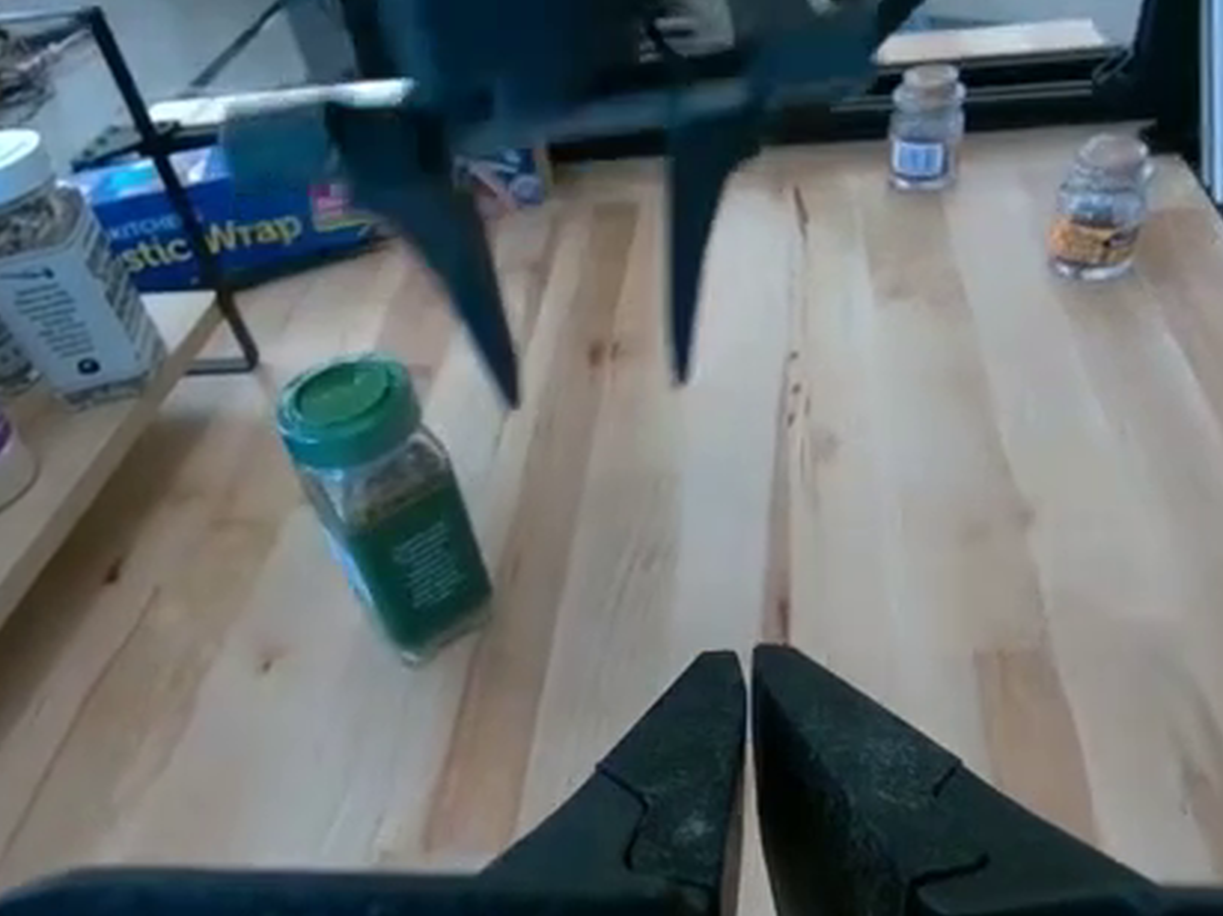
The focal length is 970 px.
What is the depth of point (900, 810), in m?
0.067
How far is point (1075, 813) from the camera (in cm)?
28.9
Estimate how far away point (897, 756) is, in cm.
7.6
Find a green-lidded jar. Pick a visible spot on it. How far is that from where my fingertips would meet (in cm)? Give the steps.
Where the fingertips would meet: pixel (735, 694), depth ≈ 11.0 cm
Green-lidded jar: pixel (364, 447), depth ≈ 29.5 cm
Ahead = object depth − fingertip depth = 29.5 − 11.0 = 18.5 cm
Right of the fingertips ≈ -9.6 cm
Down from the fingertips ≈ -4.3 cm
Distance = √(ahead² + right² + down²) = √(18.5² + (-9.6)² + (-4.3)²) = 21.3 cm
